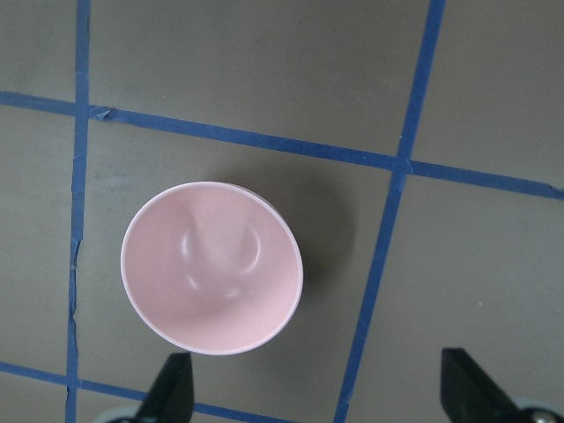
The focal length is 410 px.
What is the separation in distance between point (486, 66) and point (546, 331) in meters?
0.203

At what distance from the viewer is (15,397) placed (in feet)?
1.215

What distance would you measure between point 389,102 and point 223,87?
0.114 metres

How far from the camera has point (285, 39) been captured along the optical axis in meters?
0.274

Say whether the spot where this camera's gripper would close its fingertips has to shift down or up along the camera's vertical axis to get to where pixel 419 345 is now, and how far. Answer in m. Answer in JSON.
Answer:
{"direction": "down", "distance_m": 0.047}

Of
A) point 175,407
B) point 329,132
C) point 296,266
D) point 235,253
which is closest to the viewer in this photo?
point 175,407

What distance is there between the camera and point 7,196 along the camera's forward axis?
12.58 inches

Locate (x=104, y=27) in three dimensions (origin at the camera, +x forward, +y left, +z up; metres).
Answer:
(0.281, 0.123, 0.128)

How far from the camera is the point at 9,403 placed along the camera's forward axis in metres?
0.373

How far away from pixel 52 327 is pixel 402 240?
298 millimetres

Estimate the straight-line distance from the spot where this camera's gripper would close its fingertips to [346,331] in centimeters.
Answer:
17.4

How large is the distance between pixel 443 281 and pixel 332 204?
0.103 metres

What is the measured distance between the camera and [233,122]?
11.44 inches

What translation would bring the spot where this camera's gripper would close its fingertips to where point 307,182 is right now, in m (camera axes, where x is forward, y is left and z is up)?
(0.137, -0.005, 0.080)

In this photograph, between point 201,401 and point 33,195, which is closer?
point 33,195

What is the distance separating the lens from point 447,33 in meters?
0.264

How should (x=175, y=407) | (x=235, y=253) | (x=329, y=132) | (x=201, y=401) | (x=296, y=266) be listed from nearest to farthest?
(x=175, y=407) → (x=296, y=266) → (x=329, y=132) → (x=235, y=253) → (x=201, y=401)

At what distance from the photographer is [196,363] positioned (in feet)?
1.134

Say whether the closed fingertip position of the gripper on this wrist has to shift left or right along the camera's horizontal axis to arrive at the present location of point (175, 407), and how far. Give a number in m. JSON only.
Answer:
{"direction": "left", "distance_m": 0.045}

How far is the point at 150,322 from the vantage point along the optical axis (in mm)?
276

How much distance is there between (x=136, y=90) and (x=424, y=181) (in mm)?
214

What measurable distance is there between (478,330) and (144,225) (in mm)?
260

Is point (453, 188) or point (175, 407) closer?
point (175, 407)

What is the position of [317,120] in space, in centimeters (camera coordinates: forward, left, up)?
(28.5, -2.4, 6.5)

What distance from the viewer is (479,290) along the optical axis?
0.307 m

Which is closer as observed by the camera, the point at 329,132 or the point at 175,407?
the point at 175,407

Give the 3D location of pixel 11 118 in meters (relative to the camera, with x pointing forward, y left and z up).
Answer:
(0.303, 0.202, 0.070)
